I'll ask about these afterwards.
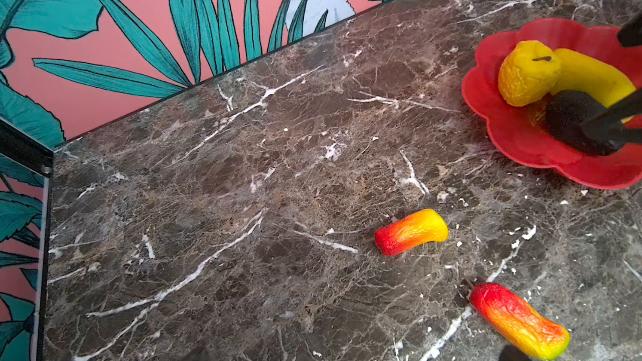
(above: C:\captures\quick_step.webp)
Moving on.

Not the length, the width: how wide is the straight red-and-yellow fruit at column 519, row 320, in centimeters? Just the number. 3.6
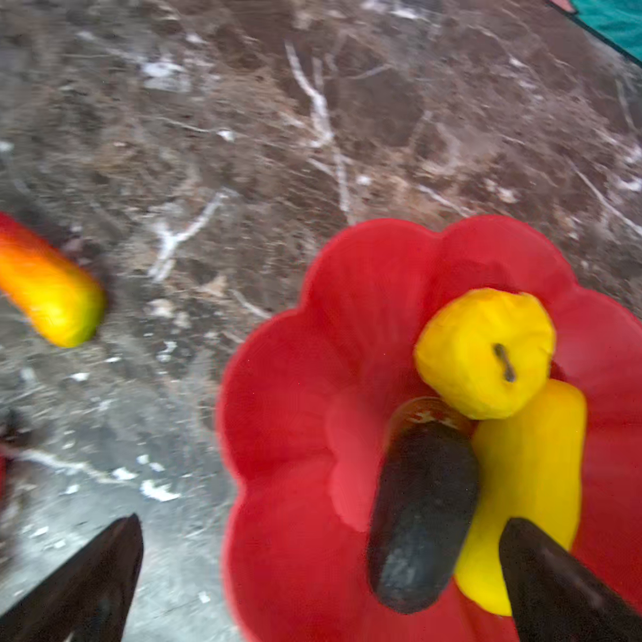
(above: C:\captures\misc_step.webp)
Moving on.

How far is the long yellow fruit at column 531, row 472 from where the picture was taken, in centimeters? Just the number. 18.5
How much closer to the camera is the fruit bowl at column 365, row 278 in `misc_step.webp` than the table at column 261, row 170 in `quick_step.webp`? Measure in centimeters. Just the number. 19.6
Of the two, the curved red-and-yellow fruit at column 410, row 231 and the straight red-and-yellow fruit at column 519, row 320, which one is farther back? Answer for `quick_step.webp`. curved red-and-yellow fruit
